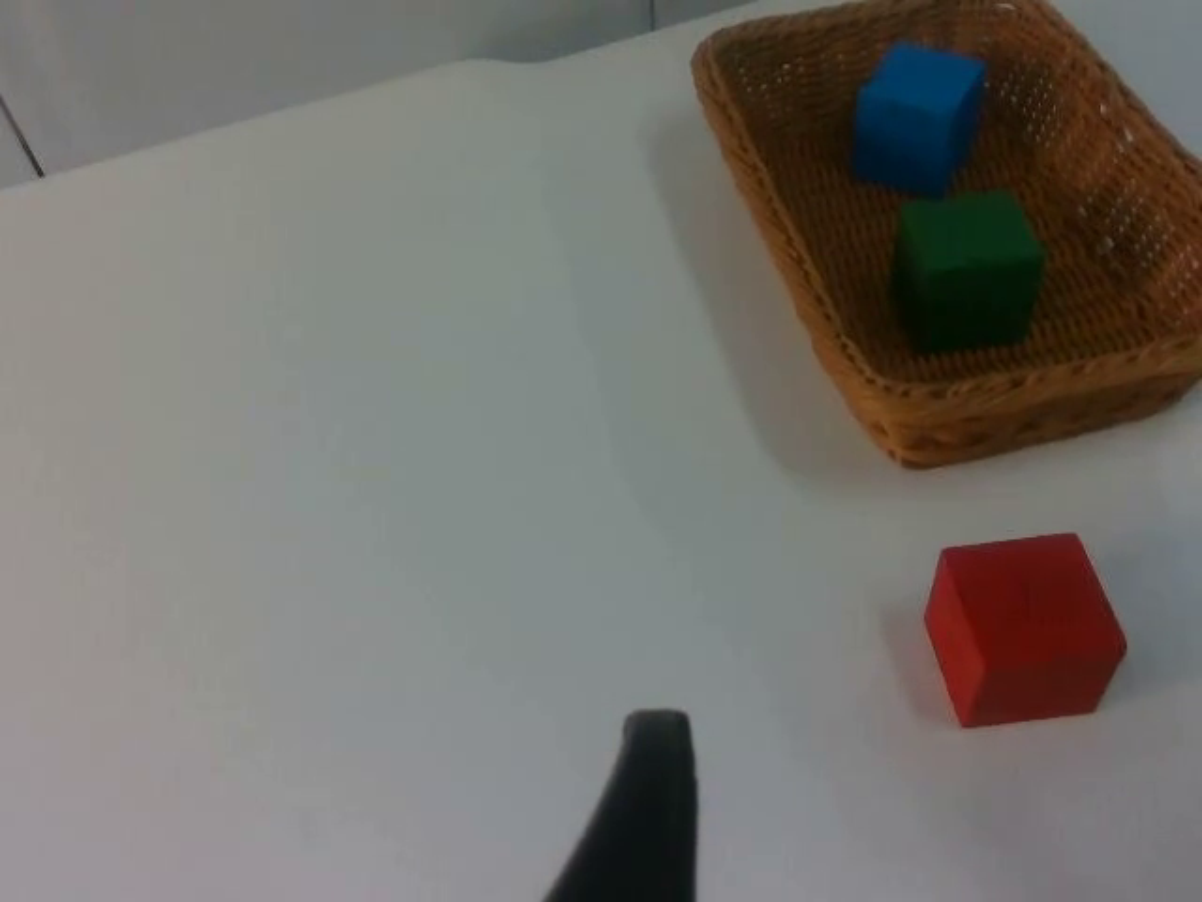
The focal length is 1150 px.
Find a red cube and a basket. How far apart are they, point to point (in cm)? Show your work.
Red cube: pixel (1022, 626), depth ≈ 39.6 cm
Basket: pixel (808, 282), depth ≈ 49.0 cm
Difference across the image ≈ 14.5 cm
Depth difference = 49.0 − 39.6 = 9.4 cm
Total distance = √(difference across the image² + depth difference²) = √(14.5² + 9.4²) = 17.3 cm
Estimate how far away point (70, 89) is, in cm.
65.9
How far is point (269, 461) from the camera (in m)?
0.531
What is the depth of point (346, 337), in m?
0.582
